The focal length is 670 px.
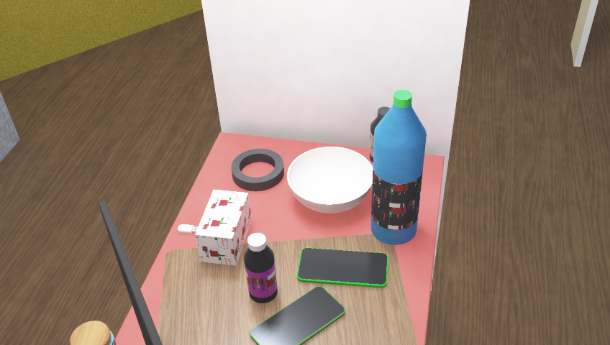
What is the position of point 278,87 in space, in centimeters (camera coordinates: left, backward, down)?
(5.7, -147.0, -18.6)

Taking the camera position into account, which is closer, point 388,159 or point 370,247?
point 388,159

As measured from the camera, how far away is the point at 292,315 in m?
1.140

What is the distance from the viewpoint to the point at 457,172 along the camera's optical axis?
2.792 m

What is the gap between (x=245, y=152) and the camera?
1.450 m

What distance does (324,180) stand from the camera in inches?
55.06

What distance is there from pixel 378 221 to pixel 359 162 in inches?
6.90

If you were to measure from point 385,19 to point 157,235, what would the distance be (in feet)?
5.134

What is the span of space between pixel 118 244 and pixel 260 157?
777 mm

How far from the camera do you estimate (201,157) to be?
292.7 cm

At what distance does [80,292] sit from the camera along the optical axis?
2.392 metres

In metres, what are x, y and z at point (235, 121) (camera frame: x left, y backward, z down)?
(0.161, -1.562, -0.118)

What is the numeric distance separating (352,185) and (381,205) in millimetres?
176

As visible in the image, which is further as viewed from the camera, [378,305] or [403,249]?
[403,249]

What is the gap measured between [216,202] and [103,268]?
137.1 cm

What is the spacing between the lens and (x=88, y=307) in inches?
92.13

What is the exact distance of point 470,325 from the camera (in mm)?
2223

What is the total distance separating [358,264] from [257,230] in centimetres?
21.5

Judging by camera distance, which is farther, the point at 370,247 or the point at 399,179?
the point at 370,247

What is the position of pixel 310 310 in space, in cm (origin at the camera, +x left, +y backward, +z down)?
(-0.9, -114.7, 23.6)

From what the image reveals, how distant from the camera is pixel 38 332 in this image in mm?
2269
